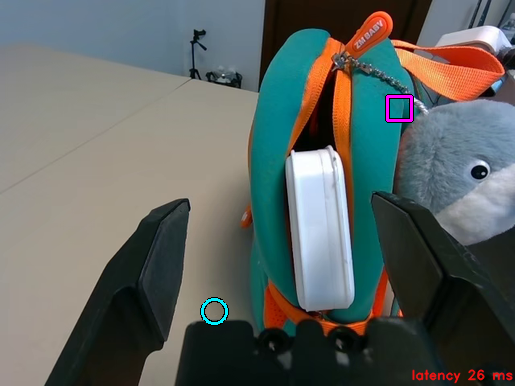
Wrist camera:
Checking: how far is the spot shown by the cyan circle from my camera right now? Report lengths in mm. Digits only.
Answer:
304
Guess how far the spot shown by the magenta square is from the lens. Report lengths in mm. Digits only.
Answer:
158
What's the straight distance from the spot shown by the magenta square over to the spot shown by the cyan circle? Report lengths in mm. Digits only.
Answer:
241
